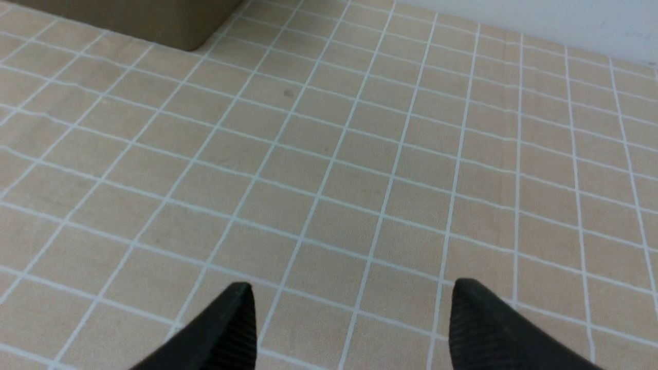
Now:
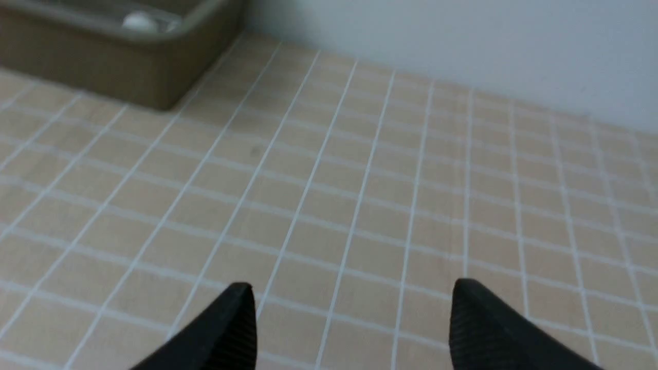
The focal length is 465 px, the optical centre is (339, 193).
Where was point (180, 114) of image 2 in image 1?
[208, 53]
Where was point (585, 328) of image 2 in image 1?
[648, 286]
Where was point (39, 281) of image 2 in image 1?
[65, 218]
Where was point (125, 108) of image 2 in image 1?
[152, 46]
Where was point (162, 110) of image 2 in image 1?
[189, 51]
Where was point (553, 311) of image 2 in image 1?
[613, 269]
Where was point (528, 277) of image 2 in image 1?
[585, 233]
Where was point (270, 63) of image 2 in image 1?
[304, 3]
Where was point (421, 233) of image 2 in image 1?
[467, 183]
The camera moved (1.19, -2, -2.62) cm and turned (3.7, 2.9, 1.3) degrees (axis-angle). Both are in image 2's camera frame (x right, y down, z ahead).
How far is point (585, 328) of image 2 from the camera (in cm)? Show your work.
Same point in image 1: (648, 286)
Lens distortion: small
Without the rotation = (648, 286) rotated by (-3.7, -2.9, -1.3) degrees = (622, 307)
Disparity in x = 622 - 585 = 37 px
Pixels from centre = 622 - 339 = 283 px
Depth = (focal length * move right - pixels from centre * move ahead) / disparity = (465 * 1.19 - 283 * (-2.62)) / 37 = (553.35 - (-741.46)) / 37 = 1294.81 / 37 = 35.0 cm
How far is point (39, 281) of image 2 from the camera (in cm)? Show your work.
Same point in image 1: (65, 218)
Lens distortion: small
Without the rotation = (65, 218) rotated by (-3.7, -2.9, -1.3) degrees = (31, 256)
Disparity in y = 256 - 281 = -25 px
Pixels from centre = 256 - 193 = 63 px
Depth = (focal length * move down - pixels from centre * move ahead) / disparity = (465 * (-2) - 63 * (-2.62)) / (-25) = (-930 - (-165.06)) / (-25) = -764.94 / (-25) = 30.6 cm
